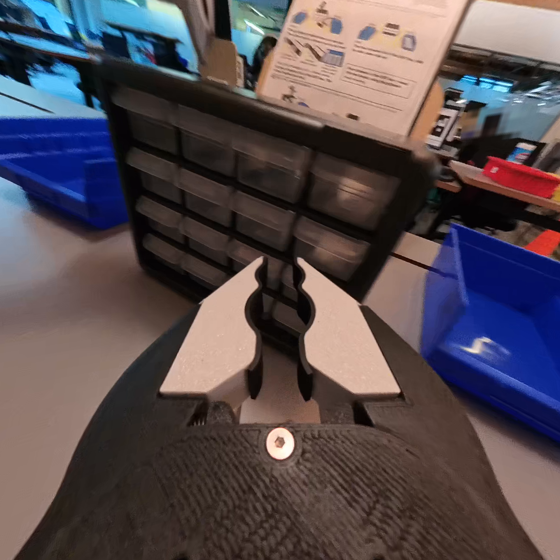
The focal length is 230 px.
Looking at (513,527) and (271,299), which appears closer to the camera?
(513,527)

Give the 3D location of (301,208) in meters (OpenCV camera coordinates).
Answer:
(0.016, -0.055, 0.180)

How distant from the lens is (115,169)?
0.335 m

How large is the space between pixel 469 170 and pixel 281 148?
82.69 inches

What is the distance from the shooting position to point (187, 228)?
237mm

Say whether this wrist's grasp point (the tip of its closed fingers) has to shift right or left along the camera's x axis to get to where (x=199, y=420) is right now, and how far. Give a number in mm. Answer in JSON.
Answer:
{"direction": "left", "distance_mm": 21}

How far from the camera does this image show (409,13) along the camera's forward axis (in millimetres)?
401

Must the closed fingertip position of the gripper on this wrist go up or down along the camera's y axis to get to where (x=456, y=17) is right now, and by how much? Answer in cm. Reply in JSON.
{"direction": "up", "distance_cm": 41.6}

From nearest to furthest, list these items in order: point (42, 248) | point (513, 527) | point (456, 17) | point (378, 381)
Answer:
point (513, 527)
point (378, 381)
point (42, 248)
point (456, 17)

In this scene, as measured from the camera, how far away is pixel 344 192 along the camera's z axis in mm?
159

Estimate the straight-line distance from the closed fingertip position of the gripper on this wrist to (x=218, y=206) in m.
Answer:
0.100

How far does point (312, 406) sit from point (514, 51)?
752.3 cm

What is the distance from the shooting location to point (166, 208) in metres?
0.244

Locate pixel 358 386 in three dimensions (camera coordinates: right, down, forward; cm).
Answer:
(2.2, 2.9, 6.5)

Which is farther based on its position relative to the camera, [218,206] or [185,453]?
[218,206]

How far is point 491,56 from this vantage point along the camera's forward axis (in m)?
4.591

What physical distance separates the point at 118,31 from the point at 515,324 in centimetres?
644.0

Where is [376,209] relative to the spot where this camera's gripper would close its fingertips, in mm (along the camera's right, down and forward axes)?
(64, -32, 3)

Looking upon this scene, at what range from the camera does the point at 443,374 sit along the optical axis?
0.267 m

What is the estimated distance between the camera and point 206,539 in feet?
0.125

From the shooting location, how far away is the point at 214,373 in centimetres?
6.8

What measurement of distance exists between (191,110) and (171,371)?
186 mm

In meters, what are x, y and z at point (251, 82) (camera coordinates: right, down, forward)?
(-0.328, -2.281, 2.712)

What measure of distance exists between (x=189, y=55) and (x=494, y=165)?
5516 mm

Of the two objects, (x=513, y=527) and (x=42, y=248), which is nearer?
(x=513, y=527)

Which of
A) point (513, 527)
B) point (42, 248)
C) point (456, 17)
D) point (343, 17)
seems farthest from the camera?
point (343, 17)

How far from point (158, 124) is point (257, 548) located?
0.256 meters
